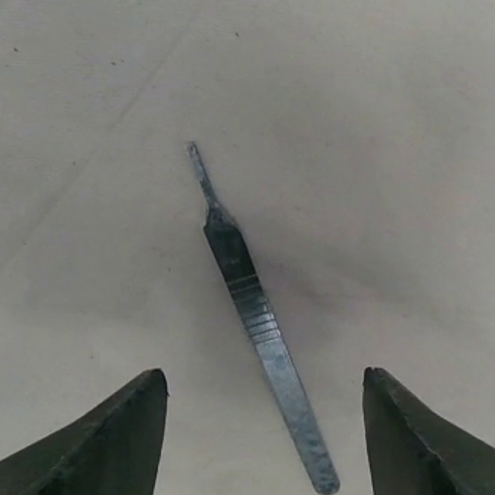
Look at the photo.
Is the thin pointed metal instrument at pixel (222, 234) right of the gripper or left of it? I'd say left.
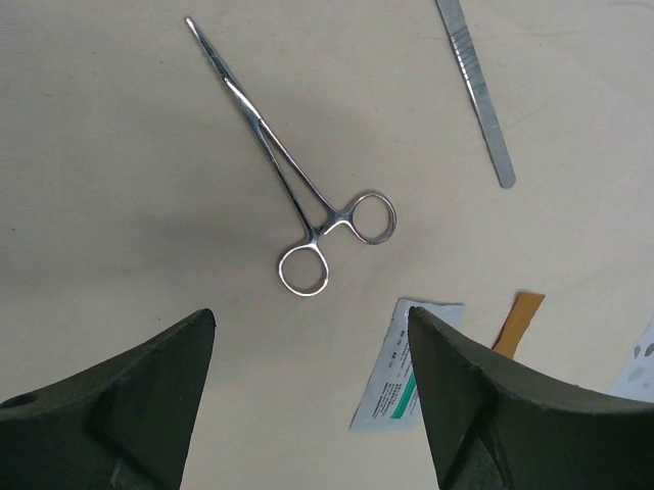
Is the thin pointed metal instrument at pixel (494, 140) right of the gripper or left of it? I'd say right.
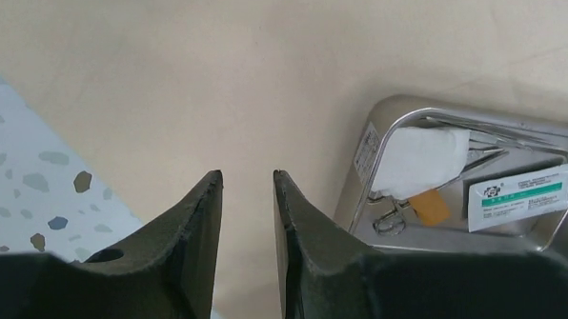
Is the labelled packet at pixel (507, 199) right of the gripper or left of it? I'd say right.
